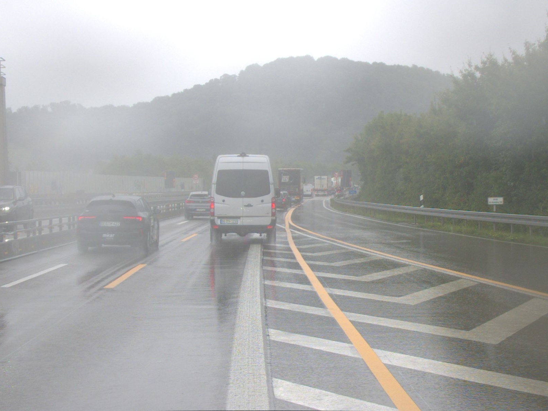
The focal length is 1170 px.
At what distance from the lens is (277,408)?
27.2 ft

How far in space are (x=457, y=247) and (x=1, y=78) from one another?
31.4 meters

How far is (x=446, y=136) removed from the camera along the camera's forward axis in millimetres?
69872

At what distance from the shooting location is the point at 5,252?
24231 mm

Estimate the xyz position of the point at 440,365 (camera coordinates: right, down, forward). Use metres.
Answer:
(1.48, 1.42, 10.48)

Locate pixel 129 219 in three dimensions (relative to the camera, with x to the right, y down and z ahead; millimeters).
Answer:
(-3476, 325, 28109)

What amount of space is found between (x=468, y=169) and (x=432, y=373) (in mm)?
49419

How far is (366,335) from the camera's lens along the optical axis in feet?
41.4

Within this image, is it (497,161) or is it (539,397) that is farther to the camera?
(497,161)

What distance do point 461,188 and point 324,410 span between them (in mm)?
55111

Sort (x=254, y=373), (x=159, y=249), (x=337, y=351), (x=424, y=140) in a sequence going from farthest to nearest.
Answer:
(x=424, y=140)
(x=159, y=249)
(x=337, y=351)
(x=254, y=373)

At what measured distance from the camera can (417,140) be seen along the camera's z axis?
78.0 m

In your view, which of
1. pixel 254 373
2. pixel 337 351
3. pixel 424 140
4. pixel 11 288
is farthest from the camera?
pixel 424 140

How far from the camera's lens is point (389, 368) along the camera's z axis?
1012 cm

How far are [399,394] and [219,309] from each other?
2502 cm

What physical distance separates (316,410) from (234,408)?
0.58m

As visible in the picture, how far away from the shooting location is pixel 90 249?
92.9ft

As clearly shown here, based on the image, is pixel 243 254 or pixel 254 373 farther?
pixel 243 254

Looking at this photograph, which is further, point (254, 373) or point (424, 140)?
point (424, 140)

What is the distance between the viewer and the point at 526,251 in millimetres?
41151

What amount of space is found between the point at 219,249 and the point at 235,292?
1.31 m

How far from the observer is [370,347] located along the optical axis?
1183 cm

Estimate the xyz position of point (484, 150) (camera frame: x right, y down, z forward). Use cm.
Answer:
(1046, -271, 5858)
